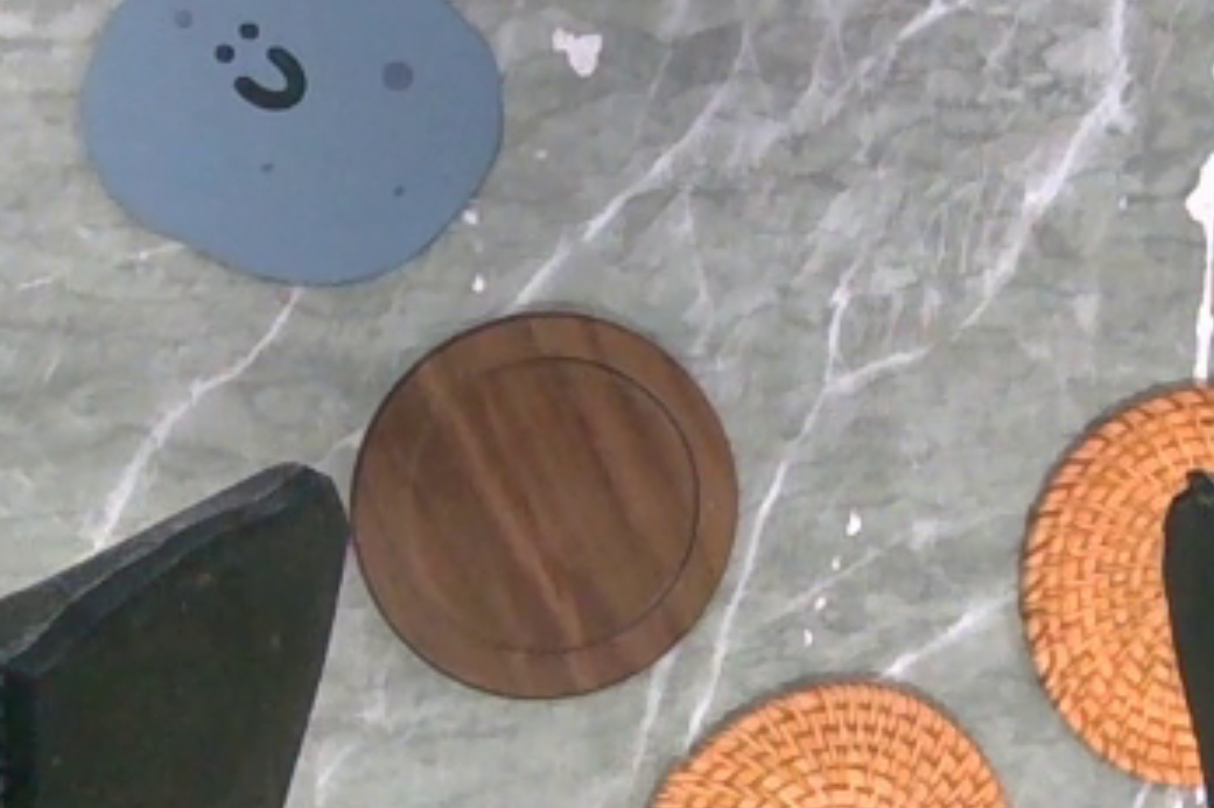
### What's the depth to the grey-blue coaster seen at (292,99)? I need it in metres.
Close to 0.343m.

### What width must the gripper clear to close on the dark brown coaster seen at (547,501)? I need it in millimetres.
It's about 90mm across.

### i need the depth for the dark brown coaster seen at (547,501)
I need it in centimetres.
Roughly 35.4cm.

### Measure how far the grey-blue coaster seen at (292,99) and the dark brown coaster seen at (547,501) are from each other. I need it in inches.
roughly 4.3in

